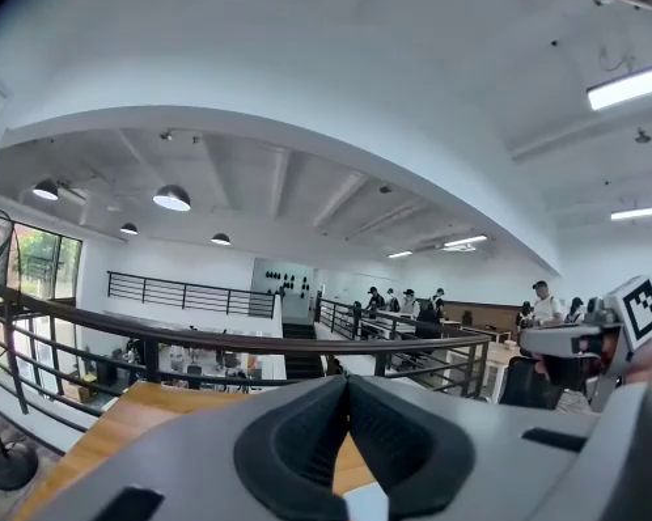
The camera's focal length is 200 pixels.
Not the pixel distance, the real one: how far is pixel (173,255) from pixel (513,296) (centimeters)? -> Just about 975.7 cm.
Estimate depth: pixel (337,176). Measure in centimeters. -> 408.7 cm or so.
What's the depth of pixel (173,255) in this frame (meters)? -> Roughly 5.456 m.
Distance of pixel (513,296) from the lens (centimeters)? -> Its depth is about 369.0 cm.
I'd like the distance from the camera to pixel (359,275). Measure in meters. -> Somewhere near 7.327 m.
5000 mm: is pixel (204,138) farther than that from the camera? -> no
